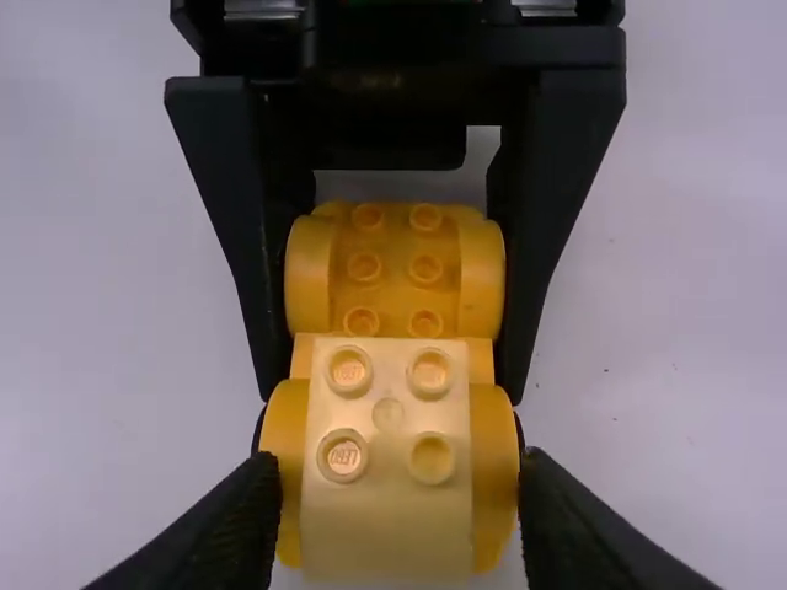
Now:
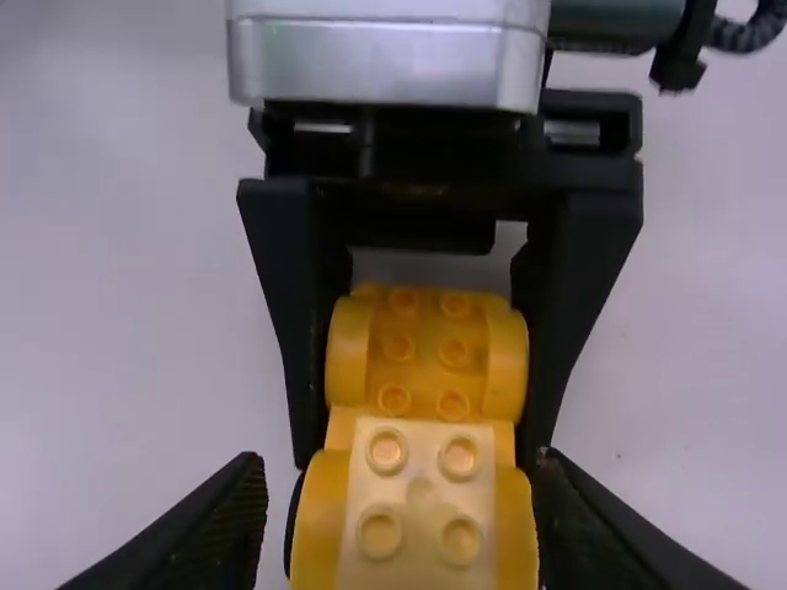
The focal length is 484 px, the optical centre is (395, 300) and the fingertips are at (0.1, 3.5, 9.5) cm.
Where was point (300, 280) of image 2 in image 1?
[247, 195]
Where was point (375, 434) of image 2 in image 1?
[335, 353]
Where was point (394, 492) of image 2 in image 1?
[358, 414]
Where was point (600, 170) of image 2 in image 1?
[577, 41]
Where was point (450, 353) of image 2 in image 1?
[421, 269]
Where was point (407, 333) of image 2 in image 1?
[374, 251]
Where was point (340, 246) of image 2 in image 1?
[301, 167]
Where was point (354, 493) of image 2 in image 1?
[315, 417]
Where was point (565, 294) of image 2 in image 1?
[542, 190]
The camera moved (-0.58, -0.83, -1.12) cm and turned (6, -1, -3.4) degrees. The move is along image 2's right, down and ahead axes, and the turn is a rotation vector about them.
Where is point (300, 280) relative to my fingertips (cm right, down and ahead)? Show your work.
Same point in image 1: (247, 195)
Lens distortion: small
Corrected for the turn = (247, 195) rotated by (-6, 1, 3.4) degrees = (264, 239)
Disparity in y = 239 - 280 = -41 px
Pixels from centre = 239 - 300 = -61 px
Depth = (focal length * move down - pixels from centre * move ahead) / disparity = (484 * (-0.83) - (-61) * (-1.12)) / (-41) = (-401.72 - 68.32) / (-41) = -470.04 / (-41) = 11.5 cm
Right of the camera = (x - centre x) * depth / focal length = (300 - 395) * 11.5 / 484 = -2.3 cm
Down from the camera = (y - centre y) * depth / focal length = (280 - 300) * 11.5 / 484 = -0.5 cm
Offset = (right, down, depth) - fingertips = (-2.3, -0.5, 11.5) - (0.1, 3.5, 9.5) = (-2.4, -4.0, 2.0) cm
Between the fingers? no
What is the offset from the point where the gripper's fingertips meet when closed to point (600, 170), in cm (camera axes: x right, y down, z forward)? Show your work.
Same point in image 1: (577, 41)
Lens distortion: small
Corrected for the turn = (577, 41) rotated by (-6, 1, 3.4) degrees = (591, 112)
Disparity in y = 112 - 170 = -58 px
Pixels from centre = 112 - 300 = -188 px
Depth = (focal length * move down - pixels from centre * move ahead) / disparity = (484 * (-0.83) - (-188) * (-1.12)) / (-58) = (-401.72 - 210.56) / (-58) = -612.28 / (-58) = 10.6 cm
Right of the camera = (x - centre x) * depth / focal length = (600 - 395) * 10.6 / 484 = 4.5 cm
Down from the camera = (y - centre y) * depth / focal length = (170 - 300) * 10.6 / 484 = -2.8 cm
Offset = (right, down, depth) - fingertips = (4.5, -2.8, 10.6) - (0.1, 3.5, 9.5) = (4.4, -6.3, 1.1) cm
Between the fingers? no
